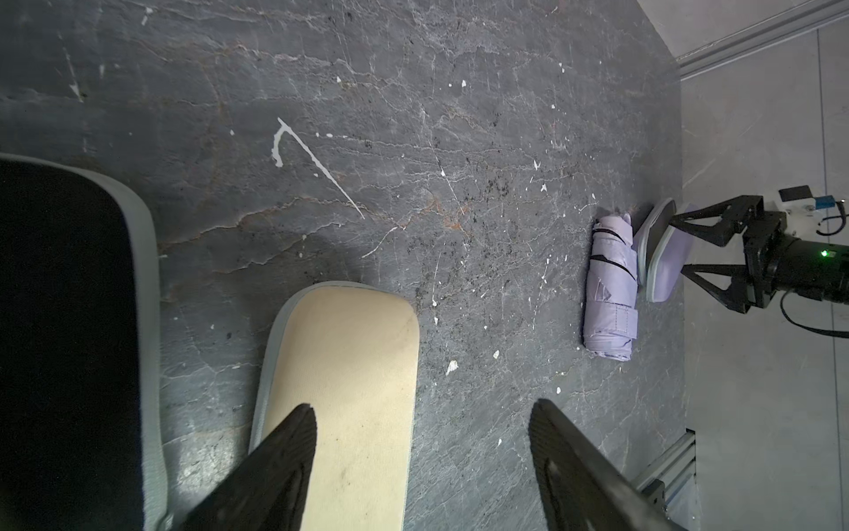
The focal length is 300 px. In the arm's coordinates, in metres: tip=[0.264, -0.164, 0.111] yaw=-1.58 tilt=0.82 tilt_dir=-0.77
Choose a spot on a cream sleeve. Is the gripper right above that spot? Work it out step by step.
Cream sleeve: at (349, 349)
Going straight down, the gripper lands at: (355, 380)
Gap right in the picture ≈ -0.003 m
Gap up in the picture ≈ 0.014 m
Picture right, in the arm's axes = (cos(yaw), sin(yaw)) = (cos(-1.58), sin(-1.58)) = (-0.009, -1.000)
Picture up, in the arm's axes = (-sin(yaw), cos(yaw)) = (1.000, -0.009)
Move = gap right * picture right + gap up * picture up = -0.003 * (-0.009, -1.000) + 0.014 * (1.000, -0.009) = (0.014, 0.003) m
Target = tip + move = (0.264, -0.164) + (0.014, 0.003) = (0.278, -0.161) m
Distance to move = sqrt(0.014^2 + 0.003^2) = 0.014 m
Lined up (within 0.02 m)? 0.014 < 0.02, so yes
